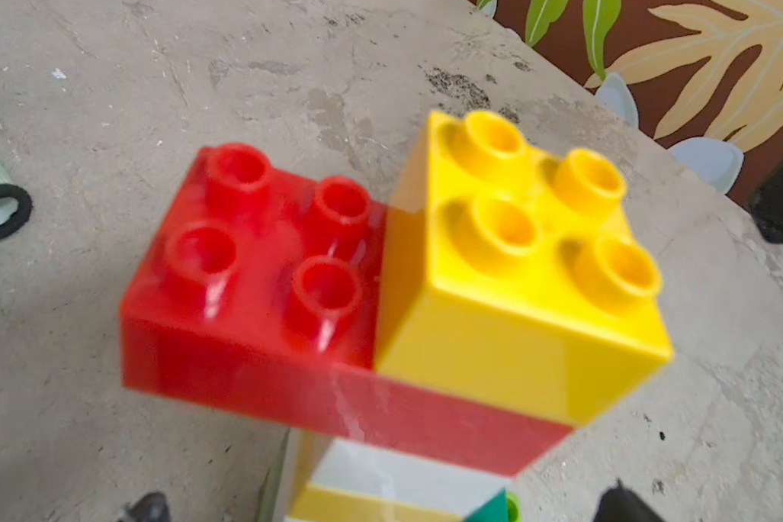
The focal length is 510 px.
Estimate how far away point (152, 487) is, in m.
0.167
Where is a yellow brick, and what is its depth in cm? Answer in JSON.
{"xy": [519, 281], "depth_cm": 5.8}
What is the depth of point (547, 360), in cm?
6.1
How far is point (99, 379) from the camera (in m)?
0.183
